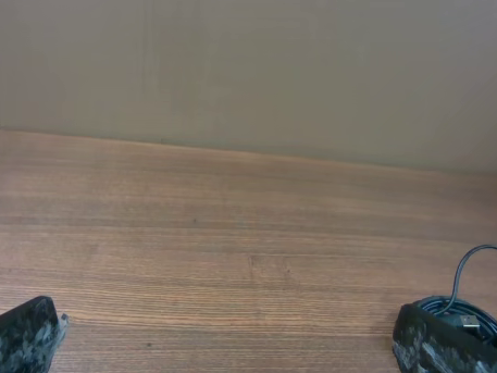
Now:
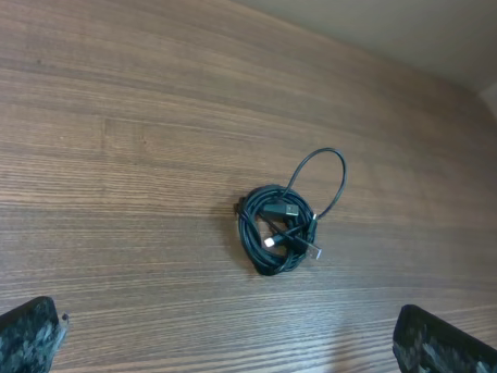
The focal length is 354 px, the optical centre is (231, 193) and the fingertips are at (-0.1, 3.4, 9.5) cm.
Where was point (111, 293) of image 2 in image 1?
out of view
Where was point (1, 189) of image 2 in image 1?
[173, 314]
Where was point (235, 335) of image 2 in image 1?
out of view
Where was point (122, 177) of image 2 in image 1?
[273, 301]
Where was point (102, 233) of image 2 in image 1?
[263, 353]
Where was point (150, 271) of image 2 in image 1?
out of view
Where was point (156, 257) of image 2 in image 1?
out of view
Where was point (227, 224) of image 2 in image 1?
[394, 343]
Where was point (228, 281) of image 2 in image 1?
out of view
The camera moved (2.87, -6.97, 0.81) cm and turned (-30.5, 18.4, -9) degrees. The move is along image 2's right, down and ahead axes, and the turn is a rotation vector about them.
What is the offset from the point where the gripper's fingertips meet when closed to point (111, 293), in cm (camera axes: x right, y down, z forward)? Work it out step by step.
In image 1: out of view, so can't triangulate
Depth ~ 27.4 cm
Right of the camera = (x - centre x) * depth / focal length = (111 - 231) * 27.4 / 354 = -9.3 cm
Down from the camera = (y - centre y) * depth / focal length = (293 - 193) * 27.4 / 354 = 7.7 cm
Offset = (right, down, depth) - fingertips = (-9.3, 7.7, 27.4) - (-0.1, 3.4, 9.5) = (-9.2, 4.3, 17.9) cm
Would closing now pinch that exact spot? no
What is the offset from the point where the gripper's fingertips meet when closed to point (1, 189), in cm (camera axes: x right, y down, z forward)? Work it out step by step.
In image 1: (173, 314)
Lens distortion: small
Corrected for the turn = (173, 314) rotated by (30.5, -18.4, 9) degrees = (42, 100)
Shift in y = 100 - 189 = -89 px
Pixels from centre = 100 - 193 = -93 px
Depth = (focal length * move down - pixels from centre * move ahead) / shift = (354 * (-6.97) - (-93) * 0.81) / (-89) = (-2467.38 - (-75.33)) / (-89) = -2392.05 / (-89) = 26.9 cm
Right of the camera = (x - centre x) * depth / focal length = (1 - 231) * 26.9 / 354 = -17.5 cm
Down from the camera = (y - centre y) * depth / focal length = (189 - 193) * 26.9 / 354 = -0.3 cm
Offset = (right, down, depth) - fingertips = (-17.5, -0.3, 26.9) - (-0.1, 3.4, 9.5) = (-17.4, -3.7, 17.4) cm
Would closing now pinch that exact spot? no
